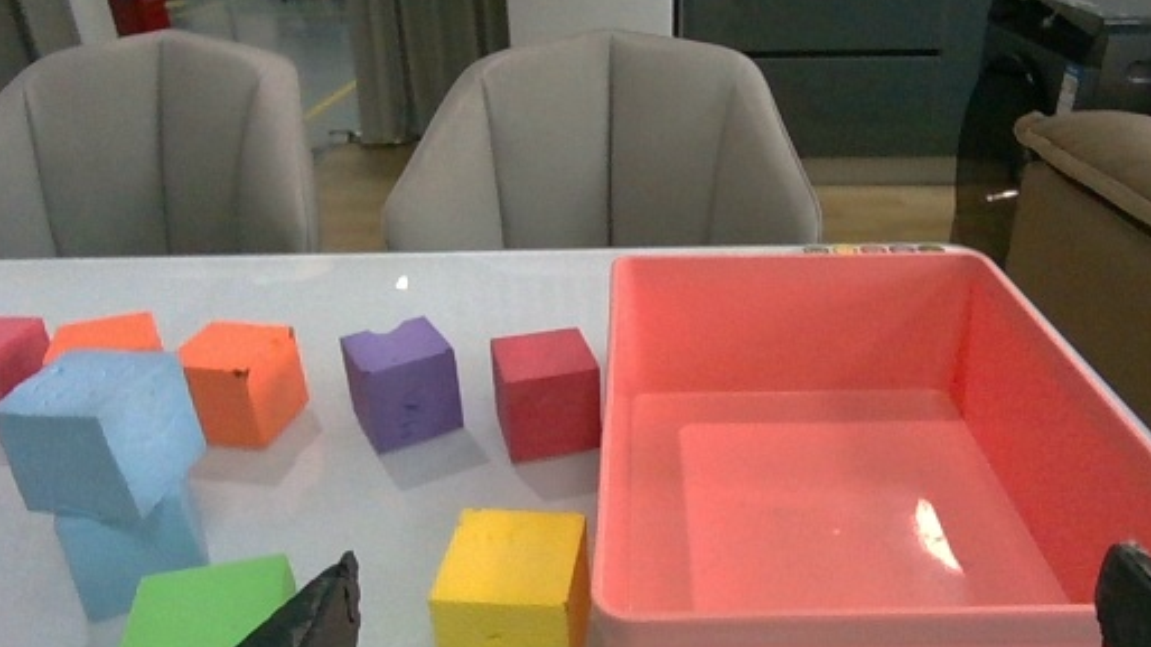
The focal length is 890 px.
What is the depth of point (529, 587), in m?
0.38
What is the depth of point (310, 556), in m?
0.49
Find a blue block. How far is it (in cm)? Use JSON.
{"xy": [104, 437], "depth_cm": 38.9}
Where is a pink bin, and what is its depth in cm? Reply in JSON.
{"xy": [869, 489], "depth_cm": 53.1}
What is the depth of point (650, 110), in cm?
103.1
